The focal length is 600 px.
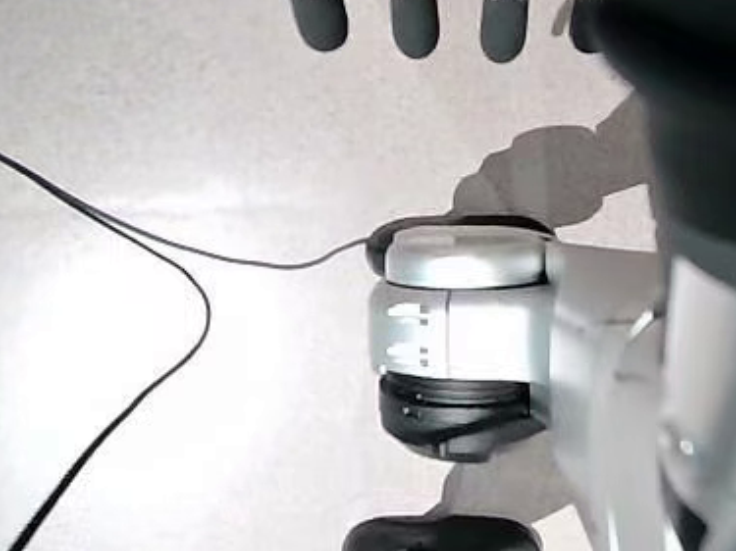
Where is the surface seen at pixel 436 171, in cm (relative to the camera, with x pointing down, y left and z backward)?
(-11.3, -7.5, -64.0)

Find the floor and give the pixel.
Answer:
(55, 128)

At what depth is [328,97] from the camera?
0.64 meters

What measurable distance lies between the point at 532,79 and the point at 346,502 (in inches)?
19.18

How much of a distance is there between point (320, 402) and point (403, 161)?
0.865ft

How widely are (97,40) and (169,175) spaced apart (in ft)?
0.49

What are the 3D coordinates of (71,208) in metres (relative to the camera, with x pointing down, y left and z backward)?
(-0.066, 0.279, -0.637)

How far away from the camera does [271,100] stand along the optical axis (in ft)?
2.11

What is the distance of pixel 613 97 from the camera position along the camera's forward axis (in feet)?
2.09

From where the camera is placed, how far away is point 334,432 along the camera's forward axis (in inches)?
24.86

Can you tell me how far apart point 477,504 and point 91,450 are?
0.38m

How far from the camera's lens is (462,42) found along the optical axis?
64.3 centimetres

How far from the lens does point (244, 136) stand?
64.2 centimetres

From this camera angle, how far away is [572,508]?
63.9cm

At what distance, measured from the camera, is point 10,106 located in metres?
0.65
